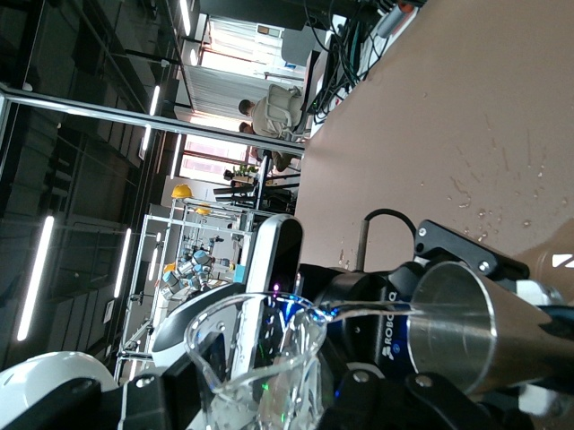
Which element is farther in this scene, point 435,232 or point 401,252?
point 401,252

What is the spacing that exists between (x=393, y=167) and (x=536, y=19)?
0.934 ft

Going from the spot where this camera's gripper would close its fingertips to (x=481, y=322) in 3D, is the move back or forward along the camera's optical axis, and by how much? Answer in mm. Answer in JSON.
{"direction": "back", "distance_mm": 31}

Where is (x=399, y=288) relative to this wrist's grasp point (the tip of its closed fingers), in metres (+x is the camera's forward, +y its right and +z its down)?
(0.067, 0.084, -0.011)

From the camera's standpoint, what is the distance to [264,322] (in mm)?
155

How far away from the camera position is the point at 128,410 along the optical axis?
0.306ft

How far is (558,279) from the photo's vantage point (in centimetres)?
26.5

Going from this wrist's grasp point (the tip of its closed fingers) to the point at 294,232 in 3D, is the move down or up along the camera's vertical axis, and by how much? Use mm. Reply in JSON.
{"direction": "up", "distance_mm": 48}

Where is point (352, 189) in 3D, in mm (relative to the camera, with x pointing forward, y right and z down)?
(771, 139, -60)

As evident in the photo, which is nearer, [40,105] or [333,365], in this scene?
[333,365]

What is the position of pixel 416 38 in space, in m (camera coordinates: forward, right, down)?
(0.577, 0.213, -0.298)

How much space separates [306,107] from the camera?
1.333 metres

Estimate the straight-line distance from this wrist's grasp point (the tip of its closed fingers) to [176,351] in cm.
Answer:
17.2

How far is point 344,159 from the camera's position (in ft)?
2.836

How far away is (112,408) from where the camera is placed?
100 millimetres

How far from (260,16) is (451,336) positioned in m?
1.093

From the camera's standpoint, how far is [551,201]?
282 millimetres

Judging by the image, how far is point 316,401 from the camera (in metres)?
0.127

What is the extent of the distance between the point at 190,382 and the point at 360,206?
62.1cm

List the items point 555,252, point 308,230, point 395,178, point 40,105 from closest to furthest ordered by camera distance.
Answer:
1. point 555,252
2. point 395,178
3. point 308,230
4. point 40,105

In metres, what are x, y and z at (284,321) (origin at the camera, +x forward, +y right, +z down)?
(0.154, -0.002, 0.047)

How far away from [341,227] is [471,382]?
678mm

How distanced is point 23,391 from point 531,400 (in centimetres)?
44.8

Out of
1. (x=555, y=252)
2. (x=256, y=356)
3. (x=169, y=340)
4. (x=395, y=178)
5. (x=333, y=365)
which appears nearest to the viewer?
(x=333, y=365)

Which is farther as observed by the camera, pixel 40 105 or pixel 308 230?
pixel 40 105

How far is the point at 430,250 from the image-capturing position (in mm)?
221

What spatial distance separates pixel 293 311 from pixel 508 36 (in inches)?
15.23
